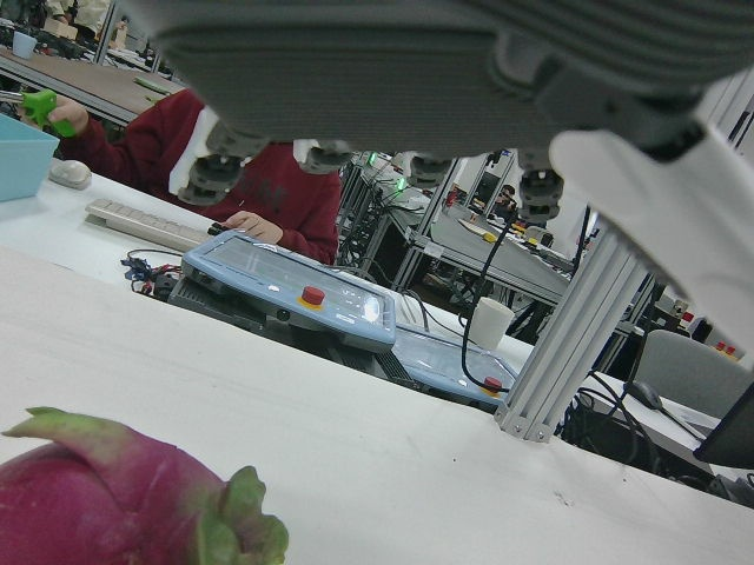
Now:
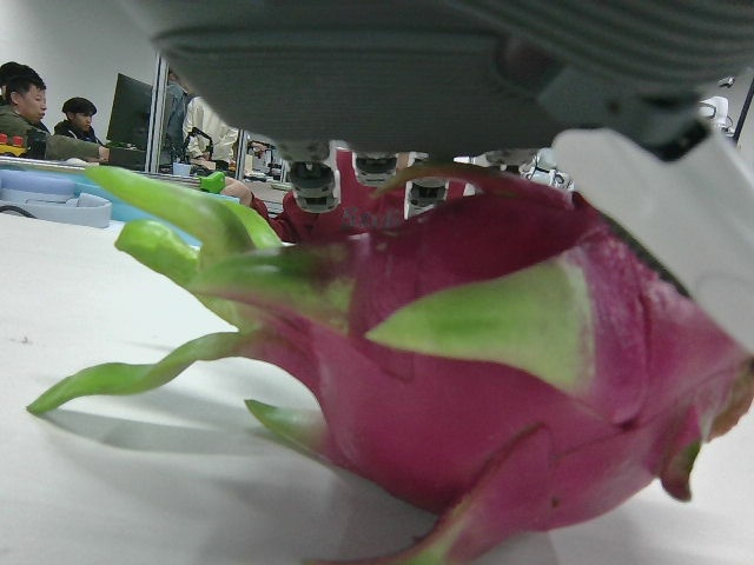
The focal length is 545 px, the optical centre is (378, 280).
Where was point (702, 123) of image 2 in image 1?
on the gripper
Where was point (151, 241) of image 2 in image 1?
out of view
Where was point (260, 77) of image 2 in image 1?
on the gripper
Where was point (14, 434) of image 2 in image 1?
out of view
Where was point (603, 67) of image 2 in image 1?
on the gripper
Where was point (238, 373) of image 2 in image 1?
out of view
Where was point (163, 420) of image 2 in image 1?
out of view
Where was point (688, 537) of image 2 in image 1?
out of view
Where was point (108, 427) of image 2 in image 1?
out of view
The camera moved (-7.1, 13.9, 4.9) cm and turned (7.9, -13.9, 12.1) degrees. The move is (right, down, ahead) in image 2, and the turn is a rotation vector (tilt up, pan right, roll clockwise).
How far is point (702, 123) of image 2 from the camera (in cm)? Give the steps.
Same point in image 1: it moves with the camera, so can't triangulate
Estimated depth ≈ 7.3 cm
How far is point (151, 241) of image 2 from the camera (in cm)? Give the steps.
Same point in image 1: out of view, so can't triangulate
Estimated depth ≈ 20.1 cm
